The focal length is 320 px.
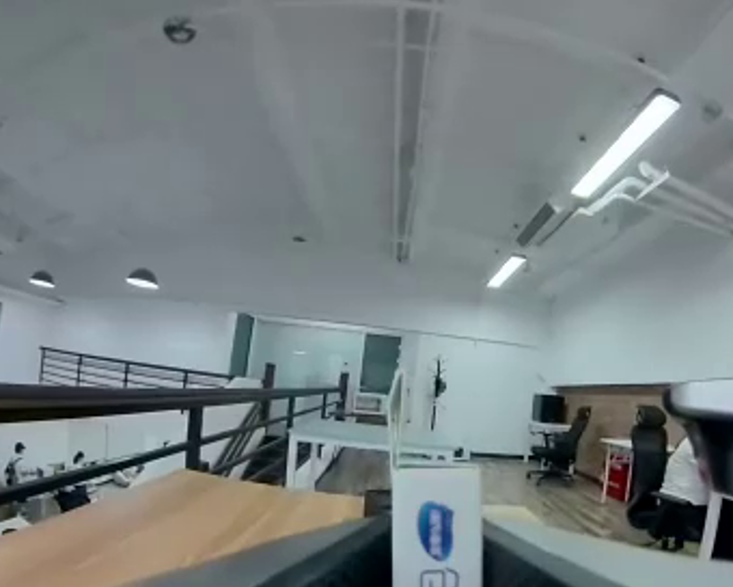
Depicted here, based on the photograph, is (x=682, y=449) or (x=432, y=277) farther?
(x=432, y=277)

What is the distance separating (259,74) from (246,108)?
474mm

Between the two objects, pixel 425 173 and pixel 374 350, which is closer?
pixel 425 173

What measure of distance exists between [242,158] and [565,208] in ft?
11.56

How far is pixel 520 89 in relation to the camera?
226.2cm

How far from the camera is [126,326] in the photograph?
6.05 meters

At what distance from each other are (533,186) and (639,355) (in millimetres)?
2358

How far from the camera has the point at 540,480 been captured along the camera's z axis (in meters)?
3.52

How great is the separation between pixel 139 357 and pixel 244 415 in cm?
291.4

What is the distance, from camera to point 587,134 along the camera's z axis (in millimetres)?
2417

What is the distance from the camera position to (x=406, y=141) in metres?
3.17

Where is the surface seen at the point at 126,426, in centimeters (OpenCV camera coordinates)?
(-419.3, 204.6, 473.2)

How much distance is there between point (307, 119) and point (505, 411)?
5.13 meters

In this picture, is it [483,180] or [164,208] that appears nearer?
[483,180]

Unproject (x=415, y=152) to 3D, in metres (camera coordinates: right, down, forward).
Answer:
(0.434, -1.371, 3.079)

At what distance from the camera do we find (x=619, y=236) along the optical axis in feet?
10.93

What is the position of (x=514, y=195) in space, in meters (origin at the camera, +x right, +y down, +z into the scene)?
(1.669, -1.196, 3.551)

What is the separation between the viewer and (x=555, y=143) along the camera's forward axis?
8.702ft

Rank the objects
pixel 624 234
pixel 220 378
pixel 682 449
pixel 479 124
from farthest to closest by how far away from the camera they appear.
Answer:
1. pixel 220 378
2. pixel 624 234
3. pixel 479 124
4. pixel 682 449

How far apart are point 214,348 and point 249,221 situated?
239.3 centimetres

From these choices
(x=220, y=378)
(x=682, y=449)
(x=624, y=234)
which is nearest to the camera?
(x=682, y=449)

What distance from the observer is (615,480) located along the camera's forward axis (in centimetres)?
274.3

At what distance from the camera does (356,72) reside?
2550 mm
